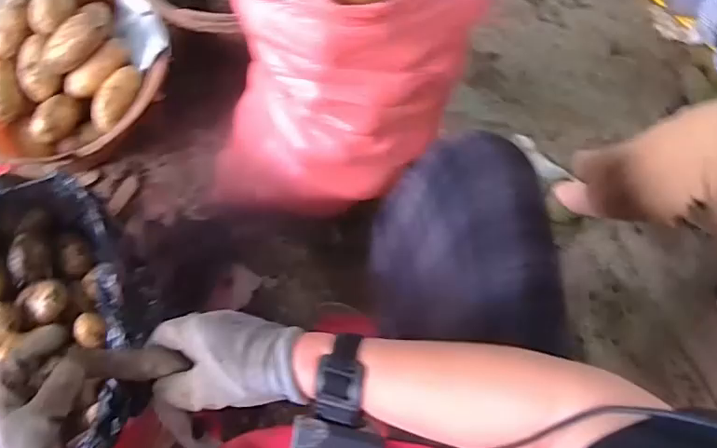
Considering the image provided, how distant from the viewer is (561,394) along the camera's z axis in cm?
35.7

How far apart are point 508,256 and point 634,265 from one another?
2.040 ft

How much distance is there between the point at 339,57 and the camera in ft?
1.966

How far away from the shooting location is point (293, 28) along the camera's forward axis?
1.887 feet

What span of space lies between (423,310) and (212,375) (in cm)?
19.9

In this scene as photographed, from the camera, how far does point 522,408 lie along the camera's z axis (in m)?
0.370

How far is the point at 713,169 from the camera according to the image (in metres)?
0.535

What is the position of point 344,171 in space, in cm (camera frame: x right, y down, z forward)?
(-1.9, -7.0, 77.5)

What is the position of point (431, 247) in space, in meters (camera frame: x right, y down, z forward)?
(0.064, 0.021, 0.500)

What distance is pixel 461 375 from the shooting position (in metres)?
0.389

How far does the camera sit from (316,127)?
2.488 feet

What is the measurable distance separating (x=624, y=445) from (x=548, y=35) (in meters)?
1.105

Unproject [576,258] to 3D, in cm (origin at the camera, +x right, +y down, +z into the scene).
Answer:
(38.4, 6.3, 96.6)

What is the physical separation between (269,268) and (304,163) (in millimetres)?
225

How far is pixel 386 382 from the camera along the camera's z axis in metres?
0.408

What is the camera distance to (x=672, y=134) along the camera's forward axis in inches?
22.73
